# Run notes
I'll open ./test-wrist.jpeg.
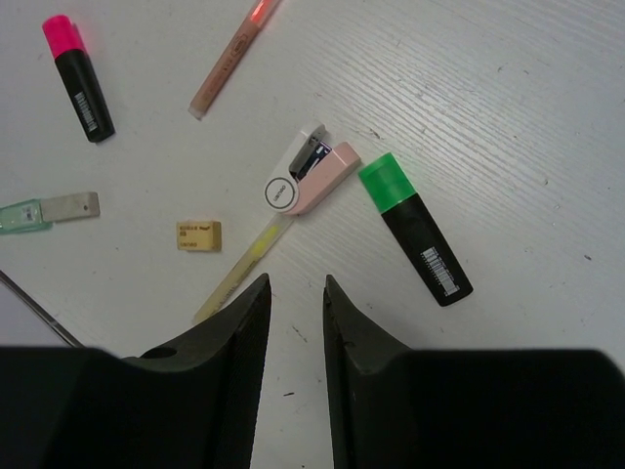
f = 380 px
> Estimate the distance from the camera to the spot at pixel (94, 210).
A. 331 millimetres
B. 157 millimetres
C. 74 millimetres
A. 331 millimetres
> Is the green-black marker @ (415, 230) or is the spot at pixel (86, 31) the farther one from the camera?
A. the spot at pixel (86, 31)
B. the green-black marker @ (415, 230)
A. the spot at pixel (86, 31)
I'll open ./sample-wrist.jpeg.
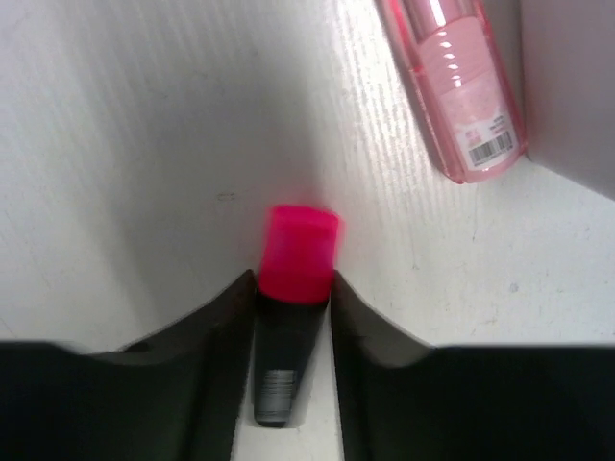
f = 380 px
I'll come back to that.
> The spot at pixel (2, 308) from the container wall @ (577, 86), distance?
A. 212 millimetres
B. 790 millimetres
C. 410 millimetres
A. 212 millimetres
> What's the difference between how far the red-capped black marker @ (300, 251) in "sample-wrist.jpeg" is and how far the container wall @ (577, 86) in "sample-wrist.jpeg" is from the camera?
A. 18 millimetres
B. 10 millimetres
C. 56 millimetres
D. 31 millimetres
D. 31 millimetres
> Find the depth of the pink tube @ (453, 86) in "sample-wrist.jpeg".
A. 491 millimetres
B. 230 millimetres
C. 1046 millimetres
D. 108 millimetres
D. 108 millimetres
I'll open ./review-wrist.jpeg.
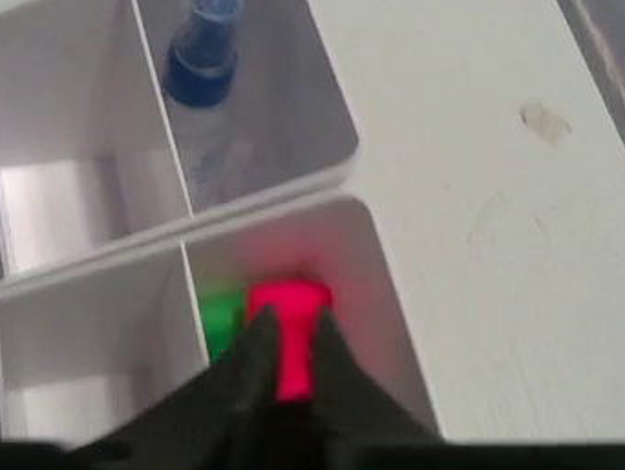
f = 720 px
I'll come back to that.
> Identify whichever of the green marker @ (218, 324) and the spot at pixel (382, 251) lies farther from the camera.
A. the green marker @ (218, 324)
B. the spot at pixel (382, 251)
A. the green marker @ (218, 324)
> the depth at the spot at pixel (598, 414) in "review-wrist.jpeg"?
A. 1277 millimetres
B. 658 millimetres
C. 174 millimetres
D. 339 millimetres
D. 339 millimetres
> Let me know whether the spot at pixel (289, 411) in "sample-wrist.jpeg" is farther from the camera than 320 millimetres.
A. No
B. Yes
A. No
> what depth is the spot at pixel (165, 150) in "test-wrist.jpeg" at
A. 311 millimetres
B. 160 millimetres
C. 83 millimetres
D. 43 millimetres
A. 311 millimetres
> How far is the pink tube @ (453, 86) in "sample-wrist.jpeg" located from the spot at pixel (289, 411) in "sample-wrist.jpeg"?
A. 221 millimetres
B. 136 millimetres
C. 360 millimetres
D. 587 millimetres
B. 136 millimetres
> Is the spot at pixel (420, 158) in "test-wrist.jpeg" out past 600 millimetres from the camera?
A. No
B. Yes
A. No
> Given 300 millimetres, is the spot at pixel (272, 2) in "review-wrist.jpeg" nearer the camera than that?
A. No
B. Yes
B. Yes
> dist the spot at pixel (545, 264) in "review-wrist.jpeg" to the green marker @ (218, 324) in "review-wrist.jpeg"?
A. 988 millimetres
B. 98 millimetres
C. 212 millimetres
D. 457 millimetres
C. 212 millimetres
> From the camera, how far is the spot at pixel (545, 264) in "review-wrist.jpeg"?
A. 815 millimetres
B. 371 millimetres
B. 371 millimetres
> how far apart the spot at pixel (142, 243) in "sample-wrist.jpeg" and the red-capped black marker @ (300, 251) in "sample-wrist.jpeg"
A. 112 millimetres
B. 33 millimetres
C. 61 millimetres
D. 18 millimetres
C. 61 millimetres
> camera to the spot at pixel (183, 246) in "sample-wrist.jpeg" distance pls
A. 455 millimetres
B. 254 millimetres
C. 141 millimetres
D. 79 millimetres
C. 141 millimetres
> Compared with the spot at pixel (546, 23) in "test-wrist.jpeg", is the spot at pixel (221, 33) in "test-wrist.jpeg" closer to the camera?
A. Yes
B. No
B. No
